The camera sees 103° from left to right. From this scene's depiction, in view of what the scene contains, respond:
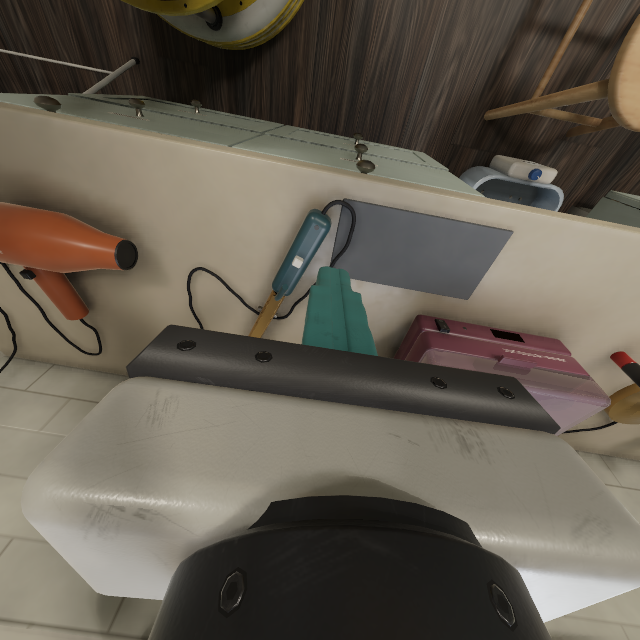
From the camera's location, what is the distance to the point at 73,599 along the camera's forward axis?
0.357 metres

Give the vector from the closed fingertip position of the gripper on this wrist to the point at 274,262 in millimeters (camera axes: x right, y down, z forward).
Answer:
(-77, -60, 197)

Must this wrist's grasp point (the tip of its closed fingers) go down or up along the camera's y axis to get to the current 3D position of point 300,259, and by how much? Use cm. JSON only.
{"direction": "up", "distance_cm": 5.3}

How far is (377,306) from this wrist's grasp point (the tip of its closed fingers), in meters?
0.249

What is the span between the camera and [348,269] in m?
0.373

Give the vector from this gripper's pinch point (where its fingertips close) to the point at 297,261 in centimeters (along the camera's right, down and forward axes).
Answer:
(-3.8, -5.0, 14.7)

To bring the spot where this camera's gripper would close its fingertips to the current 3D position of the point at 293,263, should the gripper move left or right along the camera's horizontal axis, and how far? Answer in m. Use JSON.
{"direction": "left", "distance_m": 0.043}

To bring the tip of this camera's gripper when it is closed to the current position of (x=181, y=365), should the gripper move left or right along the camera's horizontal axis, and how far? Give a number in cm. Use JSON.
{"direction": "left", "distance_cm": 4.2}

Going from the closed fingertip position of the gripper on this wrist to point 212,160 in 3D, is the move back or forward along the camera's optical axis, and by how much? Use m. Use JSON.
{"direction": "forward", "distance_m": 0.116}

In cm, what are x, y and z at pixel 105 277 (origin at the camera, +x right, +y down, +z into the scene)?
(-36.4, -7.2, 42.8)

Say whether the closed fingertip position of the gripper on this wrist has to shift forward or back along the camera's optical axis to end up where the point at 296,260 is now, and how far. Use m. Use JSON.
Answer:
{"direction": "forward", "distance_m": 0.146}

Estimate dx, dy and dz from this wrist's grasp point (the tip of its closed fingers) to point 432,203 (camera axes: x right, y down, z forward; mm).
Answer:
(129, -116, 125)

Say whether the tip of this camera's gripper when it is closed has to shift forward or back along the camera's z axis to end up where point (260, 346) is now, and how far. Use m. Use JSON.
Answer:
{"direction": "back", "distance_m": 0.111}

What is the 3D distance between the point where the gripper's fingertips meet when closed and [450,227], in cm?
22.8

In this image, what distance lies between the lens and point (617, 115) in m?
0.545

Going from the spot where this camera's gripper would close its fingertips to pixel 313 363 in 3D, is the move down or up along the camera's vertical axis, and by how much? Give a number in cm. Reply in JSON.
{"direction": "down", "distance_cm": 3.9}

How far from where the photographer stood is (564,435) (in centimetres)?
61.9
